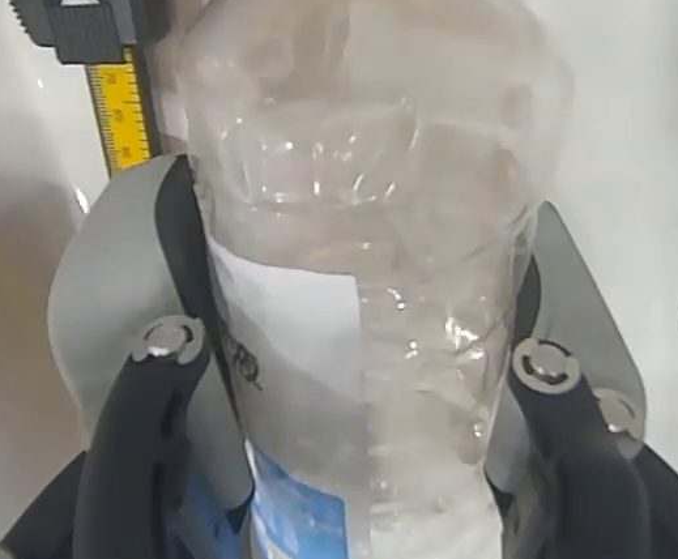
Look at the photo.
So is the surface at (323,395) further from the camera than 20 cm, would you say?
no
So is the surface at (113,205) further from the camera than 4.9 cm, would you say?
yes
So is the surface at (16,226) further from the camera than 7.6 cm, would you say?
yes
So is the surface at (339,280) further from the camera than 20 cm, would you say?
no
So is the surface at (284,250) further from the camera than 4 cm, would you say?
yes
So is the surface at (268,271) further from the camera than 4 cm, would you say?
yes
